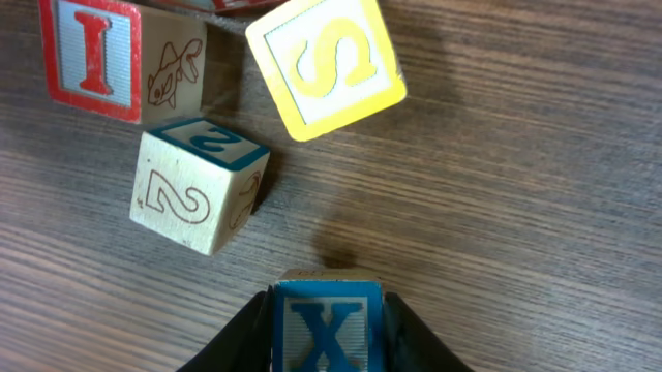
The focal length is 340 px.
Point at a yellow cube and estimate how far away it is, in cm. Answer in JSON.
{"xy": [318, 40], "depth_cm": 7.4}
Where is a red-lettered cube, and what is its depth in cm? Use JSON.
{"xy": [125, 48], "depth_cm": 8.4}
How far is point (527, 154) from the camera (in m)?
0.101
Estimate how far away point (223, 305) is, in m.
0.147
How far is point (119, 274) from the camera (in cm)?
15.5
